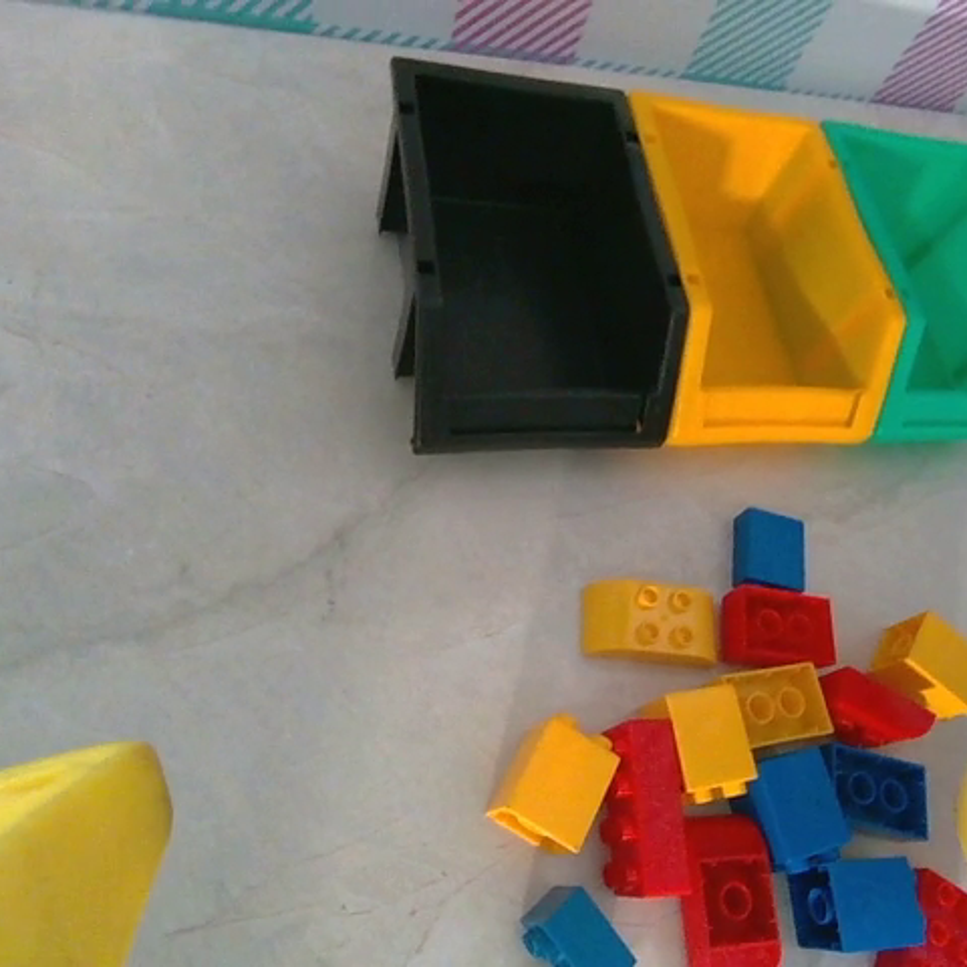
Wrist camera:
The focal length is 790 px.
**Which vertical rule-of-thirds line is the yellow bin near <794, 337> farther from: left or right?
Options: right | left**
left

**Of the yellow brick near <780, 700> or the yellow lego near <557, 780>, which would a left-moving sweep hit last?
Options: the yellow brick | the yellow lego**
the yellow lego

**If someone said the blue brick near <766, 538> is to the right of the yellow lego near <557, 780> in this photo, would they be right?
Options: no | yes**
yes

